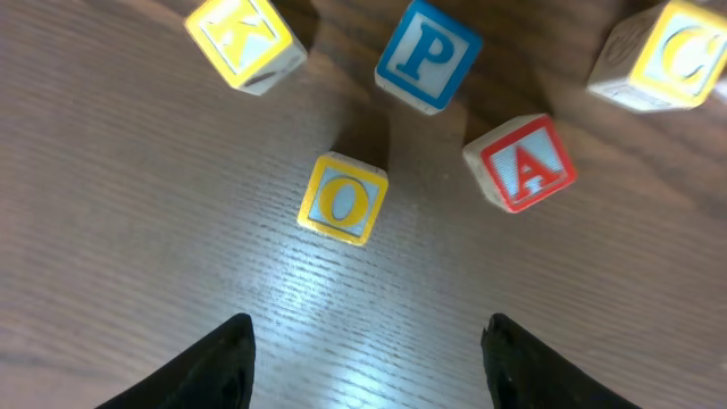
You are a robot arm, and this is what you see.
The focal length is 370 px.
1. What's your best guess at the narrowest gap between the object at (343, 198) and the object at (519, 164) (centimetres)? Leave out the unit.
3.5
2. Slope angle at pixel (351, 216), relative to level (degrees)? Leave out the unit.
0
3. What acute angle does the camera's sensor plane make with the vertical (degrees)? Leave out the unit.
79
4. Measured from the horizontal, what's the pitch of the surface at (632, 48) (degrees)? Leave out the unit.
88
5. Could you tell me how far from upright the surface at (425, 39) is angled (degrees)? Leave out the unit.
89
